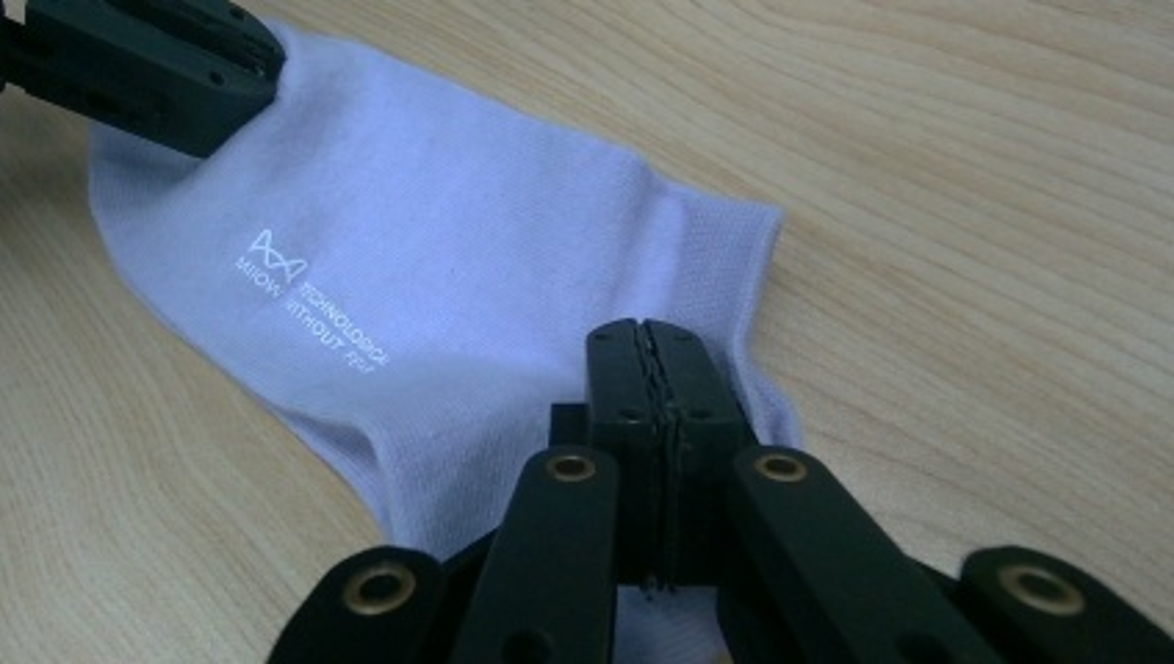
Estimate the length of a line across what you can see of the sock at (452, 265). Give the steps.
Real size ≈ 8.2 cm
Edge pixels: (362, 497), (513, 111)
Apparent size = √((513 − 362)² + (497 − 111)²) = 414 px
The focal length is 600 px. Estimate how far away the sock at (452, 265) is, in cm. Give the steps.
Depth = focal length × real size ÷ apparent size = 600 × 8.2 ÷ 414 = 11.9 cm
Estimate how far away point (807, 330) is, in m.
0.12
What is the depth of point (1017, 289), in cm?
11.5
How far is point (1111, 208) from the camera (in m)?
0.12
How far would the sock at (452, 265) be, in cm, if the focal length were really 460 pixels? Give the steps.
Depth = focal length × real size ÷ apparent size = 460 × 8.2 ÷ 414 = 9.1 cm
